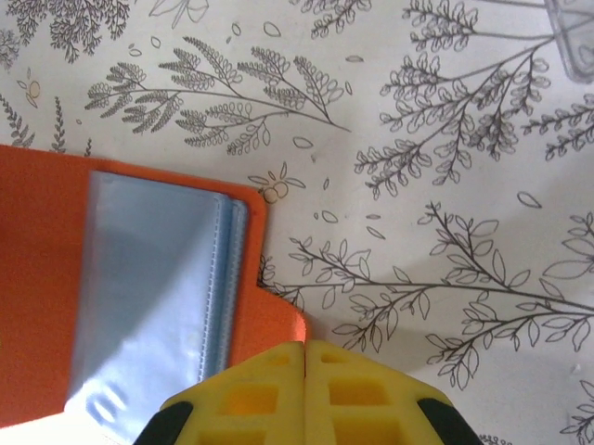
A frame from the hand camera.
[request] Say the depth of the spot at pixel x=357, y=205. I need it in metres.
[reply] Depth: 0.102 metres.
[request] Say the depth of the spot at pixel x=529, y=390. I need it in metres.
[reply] Depth: 0.087 metres.
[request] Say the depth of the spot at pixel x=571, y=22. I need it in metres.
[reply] Depth: 0.081 metres.
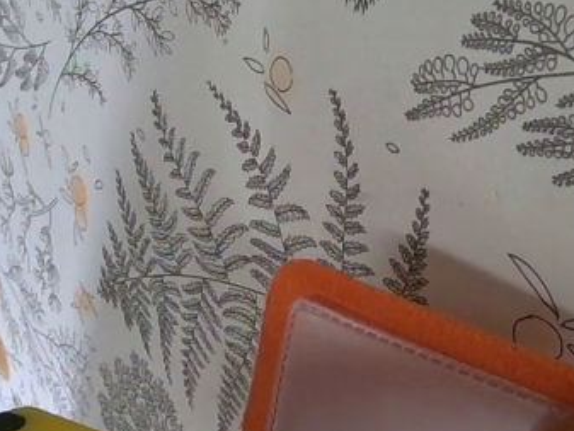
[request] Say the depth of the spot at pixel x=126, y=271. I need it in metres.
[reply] Depth: 0.220 metres.
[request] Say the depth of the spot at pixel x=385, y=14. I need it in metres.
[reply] Depth: 0.115 metres.
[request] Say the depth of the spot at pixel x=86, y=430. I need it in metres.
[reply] Depth: 0.145 metres.
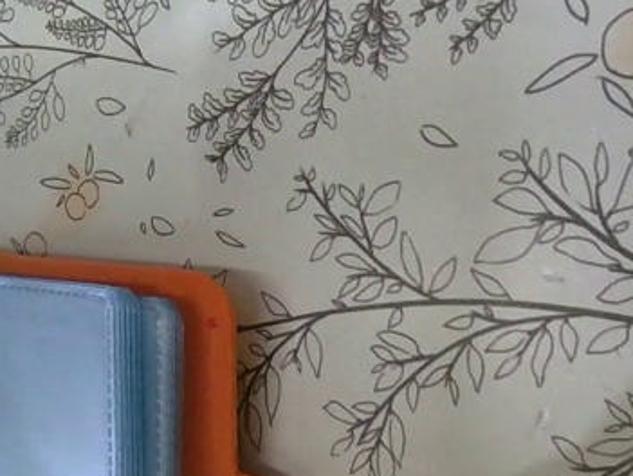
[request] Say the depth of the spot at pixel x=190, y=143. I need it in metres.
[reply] Depth: 0.119 metres.
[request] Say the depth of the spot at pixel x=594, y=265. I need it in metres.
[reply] Depth: 0.085 metres.
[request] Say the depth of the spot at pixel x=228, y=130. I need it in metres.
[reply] Depth: 0.116 metres.
